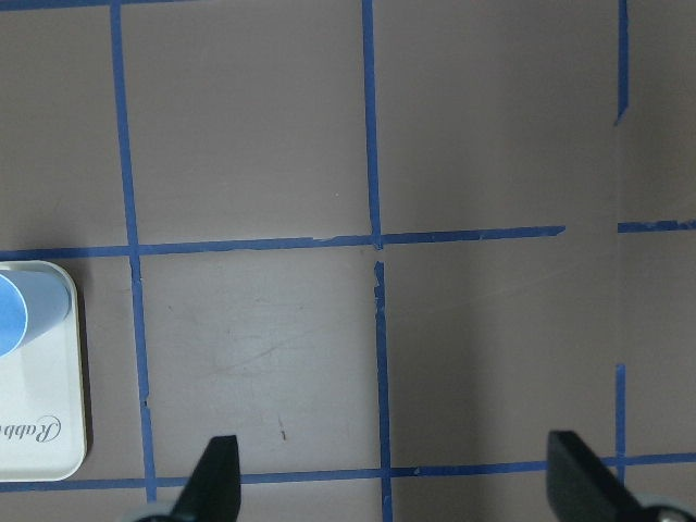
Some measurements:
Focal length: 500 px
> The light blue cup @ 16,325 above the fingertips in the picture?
Yes.
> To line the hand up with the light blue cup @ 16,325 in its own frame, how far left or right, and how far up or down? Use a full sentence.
To center the light blue cup @ 16,325 on the tool axis, the gripper moves 302 mm left and 27 mm down.
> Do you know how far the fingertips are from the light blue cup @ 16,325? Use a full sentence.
From the fingertips, the distance to the light blue cup @ 16,325 comes to 404 mm.
